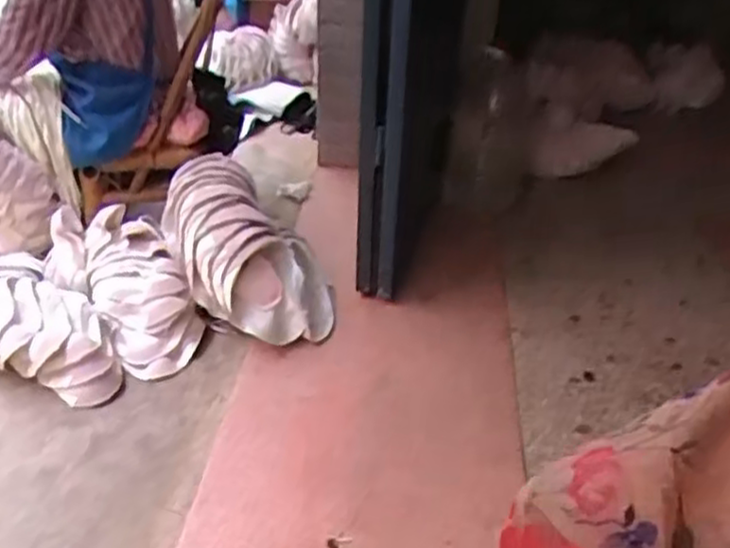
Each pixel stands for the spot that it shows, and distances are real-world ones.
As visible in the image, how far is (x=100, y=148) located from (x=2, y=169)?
21.2cm

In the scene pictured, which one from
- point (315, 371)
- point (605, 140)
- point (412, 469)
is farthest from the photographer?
point (605, 140)

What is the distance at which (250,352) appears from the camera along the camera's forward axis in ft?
4.672

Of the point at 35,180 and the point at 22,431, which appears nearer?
the point at 22,431

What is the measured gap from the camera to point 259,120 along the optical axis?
2.701 metres

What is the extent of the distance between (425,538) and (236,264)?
2.053 feet

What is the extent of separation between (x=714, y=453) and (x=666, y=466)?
0.81 inches

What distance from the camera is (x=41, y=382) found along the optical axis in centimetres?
139.8

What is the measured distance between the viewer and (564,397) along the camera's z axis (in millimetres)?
1387

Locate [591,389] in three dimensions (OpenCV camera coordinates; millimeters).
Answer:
(429, 219, 1417)

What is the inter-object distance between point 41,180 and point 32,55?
274 mm

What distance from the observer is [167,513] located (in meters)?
1.160

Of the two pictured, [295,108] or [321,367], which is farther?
[295,108]

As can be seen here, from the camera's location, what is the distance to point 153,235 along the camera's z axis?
5.023ft

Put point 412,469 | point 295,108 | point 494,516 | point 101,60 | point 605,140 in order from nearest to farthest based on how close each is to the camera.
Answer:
point 494,516 < point 412,469 < point 101,60 < point 605,140 < point 295,108

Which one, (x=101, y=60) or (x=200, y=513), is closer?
(x=200, y=513)

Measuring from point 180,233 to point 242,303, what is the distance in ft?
0.645

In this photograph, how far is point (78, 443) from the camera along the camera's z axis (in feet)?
4.235

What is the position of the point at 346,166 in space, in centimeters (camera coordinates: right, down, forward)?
(-5.8, -33.8, 235.1)

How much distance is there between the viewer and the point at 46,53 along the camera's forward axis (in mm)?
1583

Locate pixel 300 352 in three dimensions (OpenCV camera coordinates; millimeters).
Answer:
(-128, 155, 1474)

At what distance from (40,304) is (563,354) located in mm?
1012

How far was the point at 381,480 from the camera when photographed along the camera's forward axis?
47.41 inches
